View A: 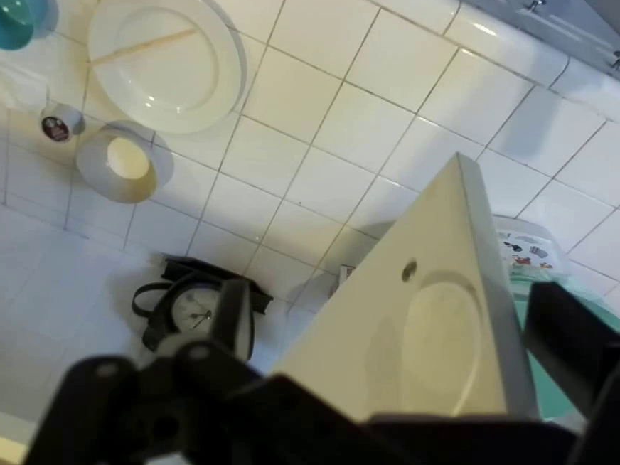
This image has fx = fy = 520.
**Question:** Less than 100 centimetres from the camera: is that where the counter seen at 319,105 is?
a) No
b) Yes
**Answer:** b

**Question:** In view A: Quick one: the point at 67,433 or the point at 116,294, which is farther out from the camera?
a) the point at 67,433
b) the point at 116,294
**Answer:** b

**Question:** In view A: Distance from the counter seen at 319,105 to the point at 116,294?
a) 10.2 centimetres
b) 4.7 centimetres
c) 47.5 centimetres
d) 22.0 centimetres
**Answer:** c

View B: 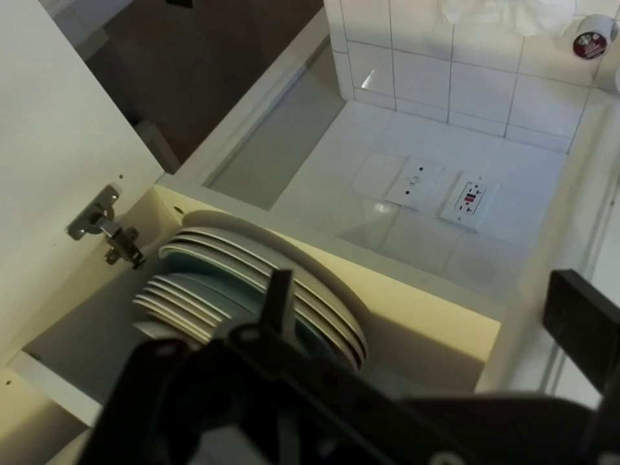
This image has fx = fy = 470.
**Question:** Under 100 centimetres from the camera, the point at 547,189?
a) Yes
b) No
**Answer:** a

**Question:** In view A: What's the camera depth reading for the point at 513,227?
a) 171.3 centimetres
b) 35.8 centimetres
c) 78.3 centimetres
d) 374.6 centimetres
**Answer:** c

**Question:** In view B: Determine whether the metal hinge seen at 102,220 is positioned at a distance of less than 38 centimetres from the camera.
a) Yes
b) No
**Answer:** b

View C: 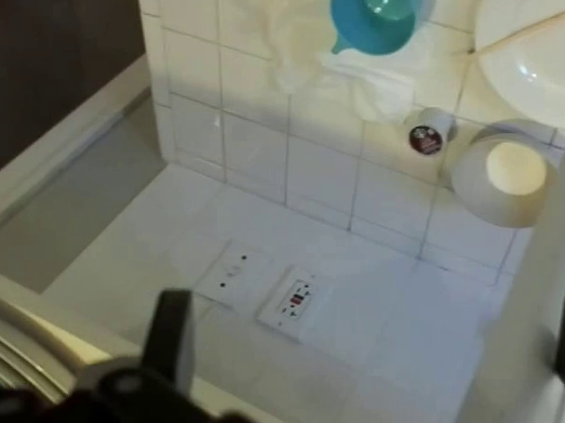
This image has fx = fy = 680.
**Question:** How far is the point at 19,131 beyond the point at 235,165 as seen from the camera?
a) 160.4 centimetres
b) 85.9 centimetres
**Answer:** a

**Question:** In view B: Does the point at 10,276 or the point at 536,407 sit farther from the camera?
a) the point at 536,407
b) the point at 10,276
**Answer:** b

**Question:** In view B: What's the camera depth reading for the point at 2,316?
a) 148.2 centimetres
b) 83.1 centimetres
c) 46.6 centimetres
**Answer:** c

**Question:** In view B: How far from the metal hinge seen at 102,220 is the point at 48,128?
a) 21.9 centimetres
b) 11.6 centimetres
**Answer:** b

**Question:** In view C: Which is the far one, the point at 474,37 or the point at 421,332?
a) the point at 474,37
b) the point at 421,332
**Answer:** b

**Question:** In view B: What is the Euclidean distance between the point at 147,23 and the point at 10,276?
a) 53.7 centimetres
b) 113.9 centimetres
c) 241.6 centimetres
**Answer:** c

